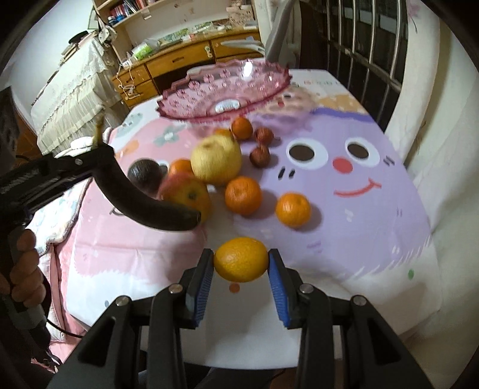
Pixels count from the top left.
What distance separates the small orange fruit located at 293,207 from the camera?
A) 369 mm
B) 190 mm
B
How wide is the small orange fruit located at 293,207 where the fingers would close on it?
A) 115 mm
B) 41 mm
C) 24 mm
D) 68 mm
B
